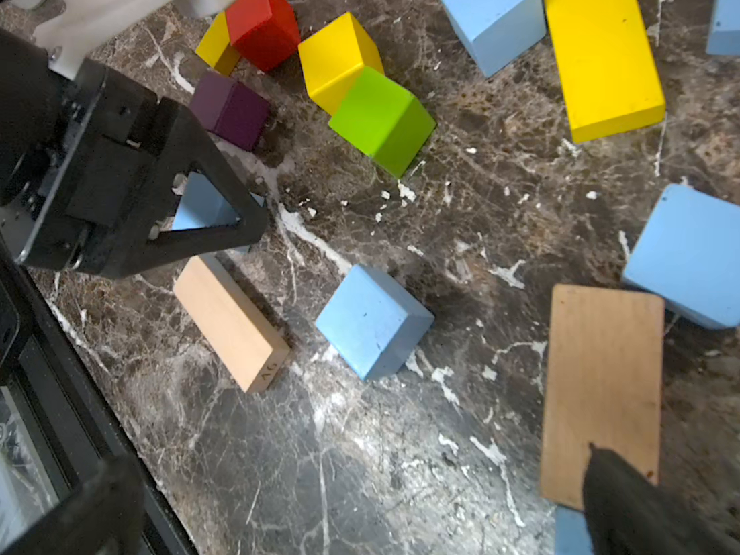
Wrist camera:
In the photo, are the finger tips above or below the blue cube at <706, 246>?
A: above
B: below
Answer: B
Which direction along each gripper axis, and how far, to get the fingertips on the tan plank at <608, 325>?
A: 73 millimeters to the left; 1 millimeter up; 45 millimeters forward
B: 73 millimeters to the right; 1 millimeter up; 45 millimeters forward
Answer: B
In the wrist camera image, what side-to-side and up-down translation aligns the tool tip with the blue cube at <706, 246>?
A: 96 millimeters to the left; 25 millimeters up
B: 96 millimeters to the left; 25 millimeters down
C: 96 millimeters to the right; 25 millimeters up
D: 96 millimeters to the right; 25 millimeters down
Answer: C
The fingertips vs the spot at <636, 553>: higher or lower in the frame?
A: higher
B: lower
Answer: A
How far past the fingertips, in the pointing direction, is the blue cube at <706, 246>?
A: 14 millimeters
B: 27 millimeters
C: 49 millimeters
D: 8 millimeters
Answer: C
